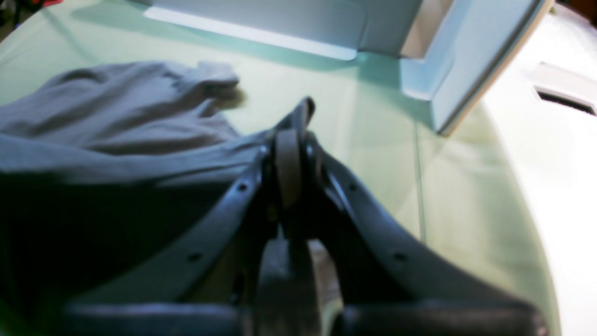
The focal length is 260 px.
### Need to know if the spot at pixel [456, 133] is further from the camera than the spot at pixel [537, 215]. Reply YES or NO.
YES

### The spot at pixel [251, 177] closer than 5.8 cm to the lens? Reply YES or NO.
NO

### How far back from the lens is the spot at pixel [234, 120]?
43.7 cm

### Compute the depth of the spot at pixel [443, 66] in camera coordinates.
50.0 cm

